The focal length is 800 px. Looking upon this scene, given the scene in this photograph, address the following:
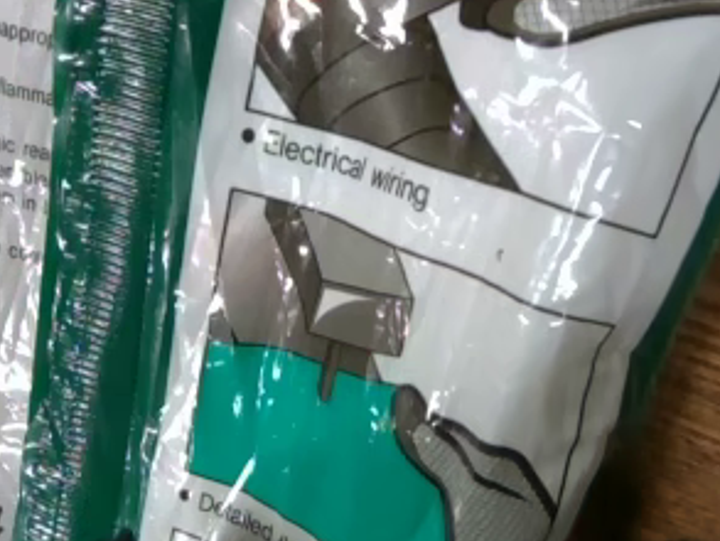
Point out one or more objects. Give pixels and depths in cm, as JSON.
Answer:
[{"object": "glove packet", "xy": [431, 215], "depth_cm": 7.8}]

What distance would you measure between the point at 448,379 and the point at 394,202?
1.8 centimetres

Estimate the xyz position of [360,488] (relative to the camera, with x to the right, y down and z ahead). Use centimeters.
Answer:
(0.0, 2.3, 8.4)

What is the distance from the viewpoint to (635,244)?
0.073 m

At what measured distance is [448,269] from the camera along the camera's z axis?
3.08 inches

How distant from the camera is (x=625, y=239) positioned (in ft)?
0.238

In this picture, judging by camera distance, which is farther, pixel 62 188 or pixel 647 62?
pixel 62 188

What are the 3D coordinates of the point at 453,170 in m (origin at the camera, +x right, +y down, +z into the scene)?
(0.009, -0.010, 0.077)

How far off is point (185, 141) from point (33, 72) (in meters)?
0.027

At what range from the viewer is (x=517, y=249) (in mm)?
75

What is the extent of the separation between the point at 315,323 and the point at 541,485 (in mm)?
28

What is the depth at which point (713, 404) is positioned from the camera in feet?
0.293

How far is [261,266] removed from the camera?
0.086m

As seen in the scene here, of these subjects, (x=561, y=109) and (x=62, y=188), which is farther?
(x=62, y=188)

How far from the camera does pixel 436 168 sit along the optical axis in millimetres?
78

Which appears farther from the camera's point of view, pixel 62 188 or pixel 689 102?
pixel 62 188

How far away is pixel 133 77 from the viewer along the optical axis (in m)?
0.094
